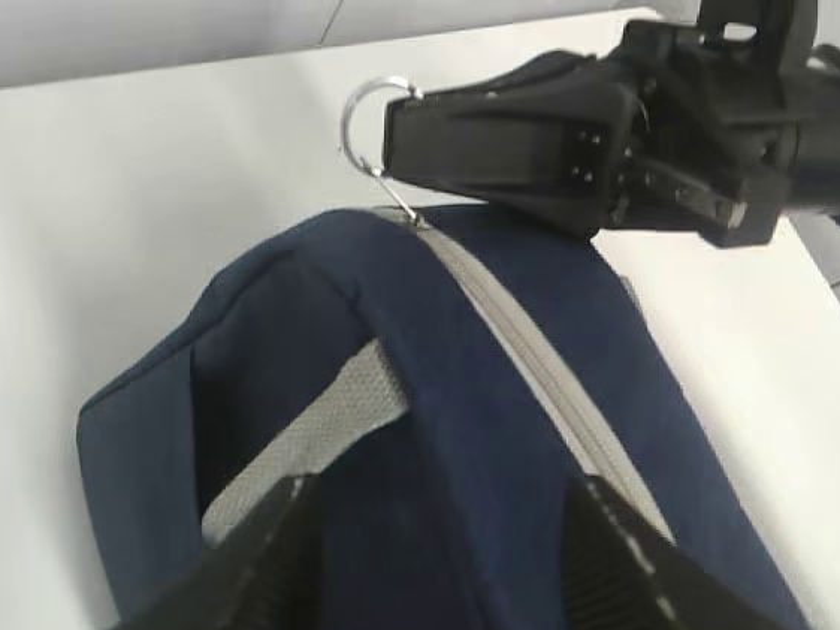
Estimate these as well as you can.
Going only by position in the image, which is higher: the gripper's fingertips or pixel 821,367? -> pixel 821,367
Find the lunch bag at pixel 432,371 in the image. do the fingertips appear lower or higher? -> lower
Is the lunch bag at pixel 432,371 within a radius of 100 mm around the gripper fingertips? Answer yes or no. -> yes
